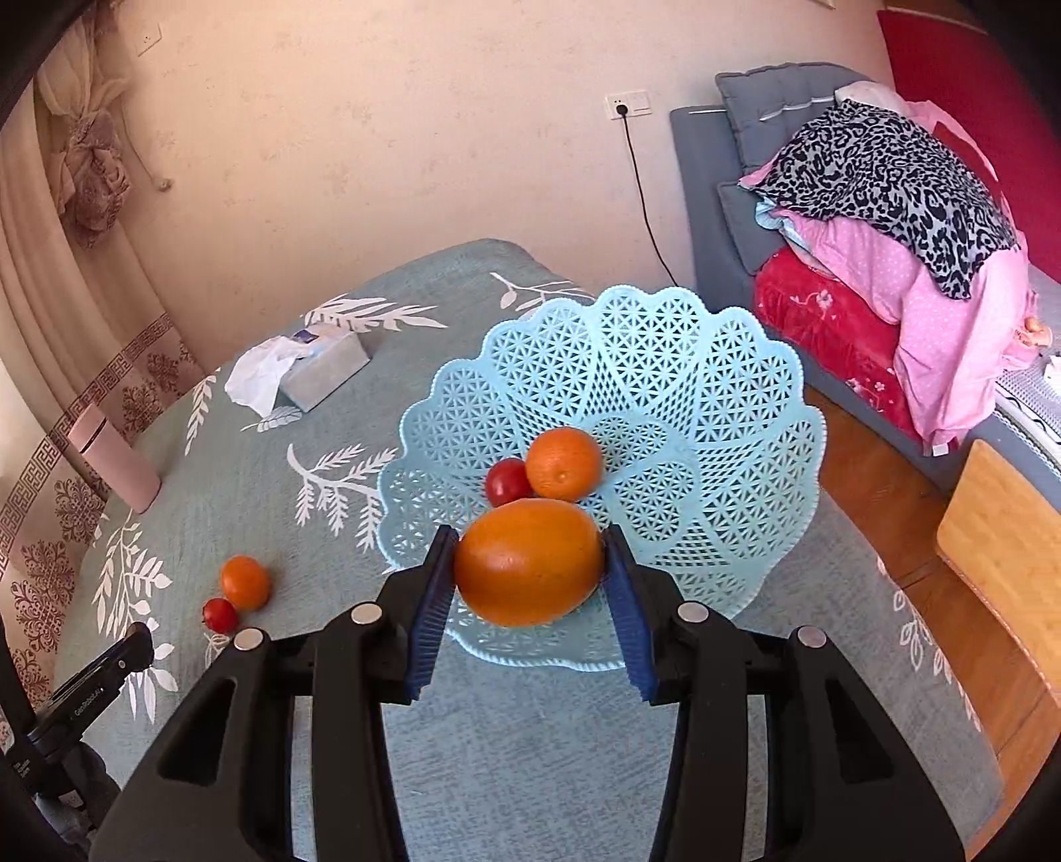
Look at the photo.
In a nearest-first ordering of the orange fruit seen at (528,561) and the tomato seen at (506,480) by distance from the camera, would placing the tomato seen at (506,480) second be correct or wrong? Answer: correct
A robot reported the tomato seen at (506,480) as the more distant object compared with the orange fruit seen at (528,561). Was that report accurate? Answer: yes
